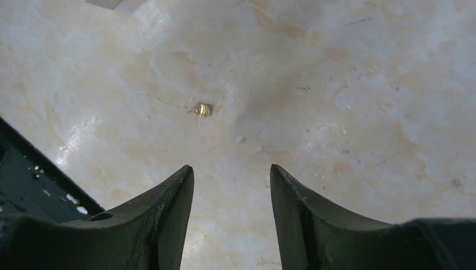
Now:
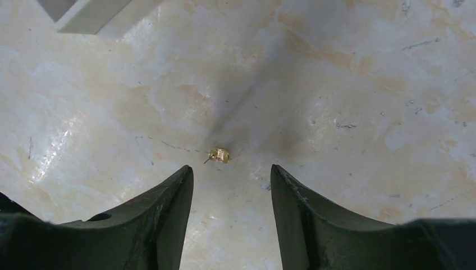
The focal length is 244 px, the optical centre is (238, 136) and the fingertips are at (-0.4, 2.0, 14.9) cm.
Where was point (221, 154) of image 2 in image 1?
[203, 110]
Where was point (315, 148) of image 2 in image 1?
[278, 107]
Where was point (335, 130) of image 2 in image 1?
[295, 91]
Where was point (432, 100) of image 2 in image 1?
[370, 68]
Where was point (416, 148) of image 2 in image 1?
[360, 108]
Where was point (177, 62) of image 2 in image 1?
[172, 33]
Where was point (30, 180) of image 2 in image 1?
[51, 130]
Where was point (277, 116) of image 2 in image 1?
[248, 78]
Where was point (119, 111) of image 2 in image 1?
[126, 72]
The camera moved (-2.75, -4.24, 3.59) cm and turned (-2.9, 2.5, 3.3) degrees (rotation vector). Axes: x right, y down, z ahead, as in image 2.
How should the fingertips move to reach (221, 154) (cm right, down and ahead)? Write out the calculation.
In image 1: (203, 110)
Lens distortion: small
Without the rotation = (203, 110) rotated by (2.9, -2.5, -3.3) degrees = (190, 100)
Parallax in y = 100 − 154 = -54 px
Pixels from centre = 100 − 136 = -36 px
Depth = (focal length × move down − pixels from centre × move ahead) / parallax = (244 × (-4.24) − (-36) × 3.59) / (-54) = (-1034.56 − (-129.24)) / (-54) = -905.32 / (-54) = 16.8 cm
Right of the camera = (x − centre x) × depth / focal length = (221 − 238) × 16.8 / 244 = -1.2 cm
Down from the camera = (y − centre y) × depth / focal length = (154 − 136) × 16.8 / 244 = 1.2 cm
Offset = (right, down, depth) − fingertips = (-1.2, 1.2, 16.8) − (-0.4, 2.0, 14.9) = (-0.8, -0.8, 1.9) cm
Would the fingertips close on that exact spot? no
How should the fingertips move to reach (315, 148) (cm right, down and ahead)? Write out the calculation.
In image 1: (278, 107)
Lens distortion: small
Without the rotation = (278, 107) rotated by (2.9, -2.5, -3.3) degrees = (265, 93)
Parallax in y = 93 − 148 = -55 px
Pixels from centre = 93 − 136 = -43 px
Depth = (focal length × move down − pixels from centre × move ahead) / parallax = (244 × (-4.24) − (-43) × 3.59) / (-55) = (-1034.56 − (-154.37)) / (-55) = -880.19 / (-55) = 16.0 cm
Right of the camera = (x − centre x) × depth / focal length = (315 − 238) × 16.0 / 244 = 5.0 cm
Down from the camera = (y − centre y) × depth / focal length = (148 − 136) × 16.0 / 244 = 0.8 cm
Offset = (right, down, depth) − fingertips = (5.0, 0.8, 16.0) − (-0.4, 2.0, 14.9) = (5.4, -1.2, 1.1) cm
Would the fingertips close on that exact spot? no
